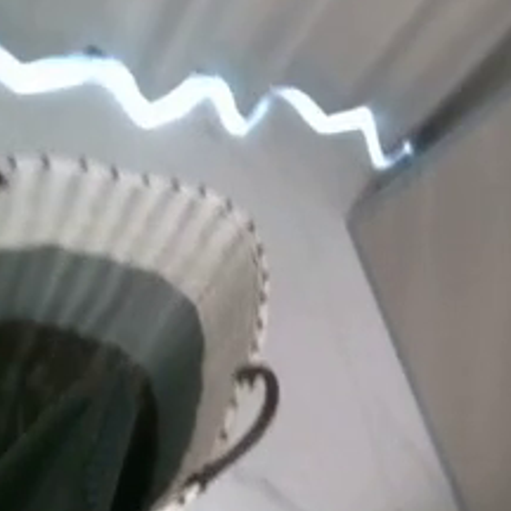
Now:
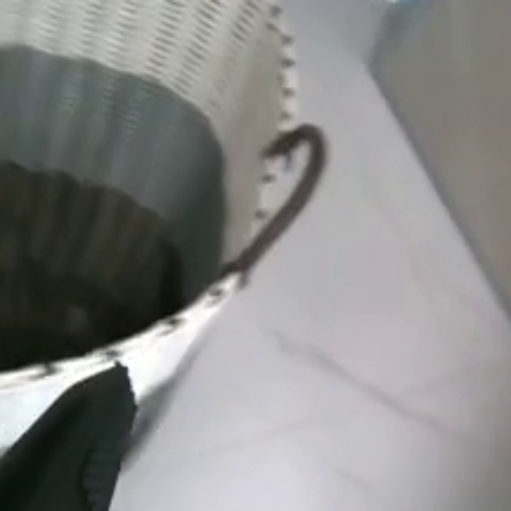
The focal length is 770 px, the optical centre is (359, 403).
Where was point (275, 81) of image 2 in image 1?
[252, 307]
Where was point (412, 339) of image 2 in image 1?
[353, 476]
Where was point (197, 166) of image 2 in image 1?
[183, 344]
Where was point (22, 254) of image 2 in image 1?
[24, 384]
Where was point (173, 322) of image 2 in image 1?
out of view
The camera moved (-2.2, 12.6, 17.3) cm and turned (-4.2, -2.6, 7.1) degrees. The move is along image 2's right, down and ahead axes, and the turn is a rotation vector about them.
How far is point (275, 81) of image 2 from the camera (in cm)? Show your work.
Match in image 1: (252, 307)
Lens distortion: small
Corrected for the turn = (252, 307) rotated by (4.2, 2.6, -7.1) degrees = (272, 262)
Shift in y = 262 - 81 = 181 px
Pixels from centre = 262 - 403 = -141 px
Depth = (focal length * move down - pixels from centre * move ahead) / shift = (770 * 12.6 - (-141) * 17.3) / 181 = (9702 - (-2439.3)) / 181 = 12141.3 / 181 = 67.1 cm
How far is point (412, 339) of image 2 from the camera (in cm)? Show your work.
Match in image 1: (353, 476)
Lens distortion: small
Corrected for the turn = (353, 476) rotated by (4.2, 2.6, -7.1) degrees = (393, 418)
Shift in y = 418 - 339 = 79 px
Pixels from centre = 418 - 403 = 15 px
Depth = (focal length * move down - pixels from centre * move ahead) / shift = (770 * 12.6 - 15 * 17.3) / 79 = (9702 - 259.5) / 79 = 9442.5 / 79 = 119.5 cm
